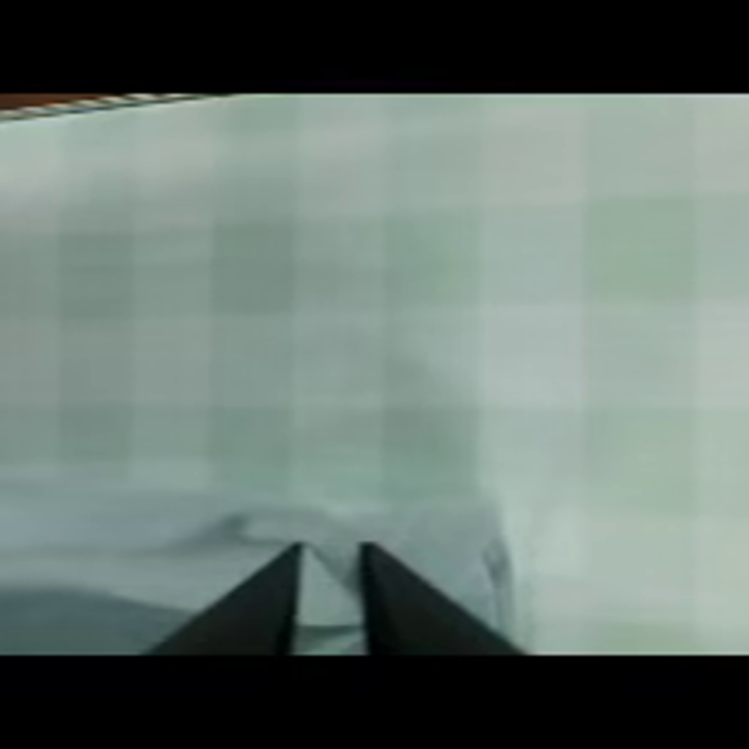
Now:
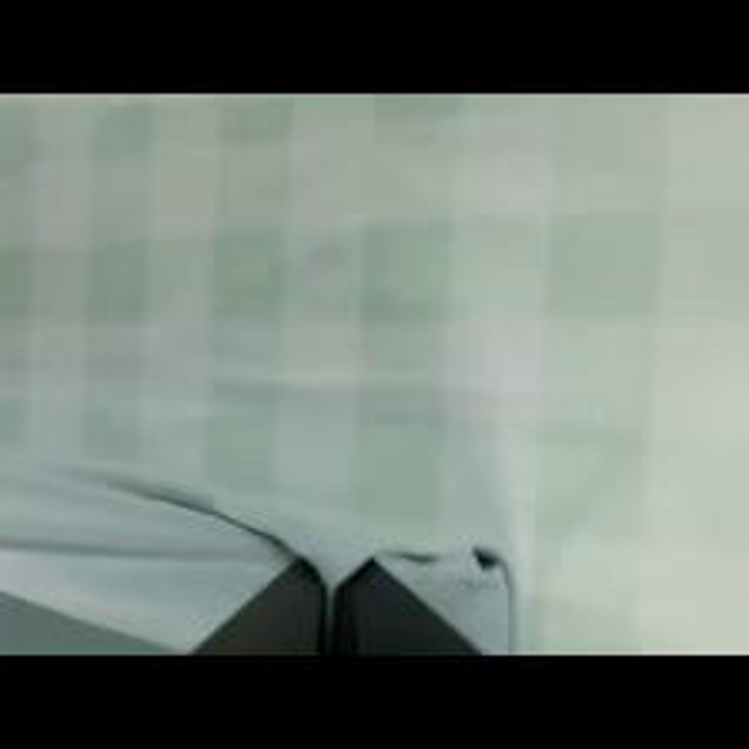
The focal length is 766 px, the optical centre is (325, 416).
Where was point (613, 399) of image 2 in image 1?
[665, 589]
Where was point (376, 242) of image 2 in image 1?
[405, 414]
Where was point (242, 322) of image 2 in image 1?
[257, 491]
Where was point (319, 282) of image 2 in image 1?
[343, 452]
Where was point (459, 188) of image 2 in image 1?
[493, 364]
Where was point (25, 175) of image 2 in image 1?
out of view
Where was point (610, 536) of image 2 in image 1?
out of view
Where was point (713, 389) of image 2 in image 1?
out of view
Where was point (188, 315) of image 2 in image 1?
[194, 481]
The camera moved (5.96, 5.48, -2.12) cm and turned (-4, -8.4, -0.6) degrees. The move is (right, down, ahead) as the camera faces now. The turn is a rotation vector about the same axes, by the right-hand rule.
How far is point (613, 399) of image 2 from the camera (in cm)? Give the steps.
Same point in image 1: (665, 589)
Lens distortion: small
Corrected for the turn = (665, 589) rotated by (4, 8.4, 0.6) degrees = (802, 549)
Parallax in x = 802 - 613 = 189 px
Pixels from centre = 802 - 325 = 477 px
Depth = (focal length * move right - pixels from centre * move ahead) / parallax = (766 * 5.96 - 477 * (-2.12)) / 189 = (4565.36 - (-1011.24)) / 189 = 5576.6 / 189 = 29.5 cm
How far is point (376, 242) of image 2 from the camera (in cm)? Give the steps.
Same point in image 1: (405, 414)
Lens distortion: small
Corrected for the turn = (405, 414) rotated by (4, 8.4, 0.6) degrees = (522, 361)
Parallax in x = 522 - 376 = 146 px
Pixels from centre = 522 - 325 = 197 px
Depth = (focal length * move right - pixels from centre * move ahead) / parallax = (766 * 5.96 - 197 * (-2.12)) / 146 = (4565.36 - (-417.64)) / 146 = 4983 / 146 = 34.1 cm
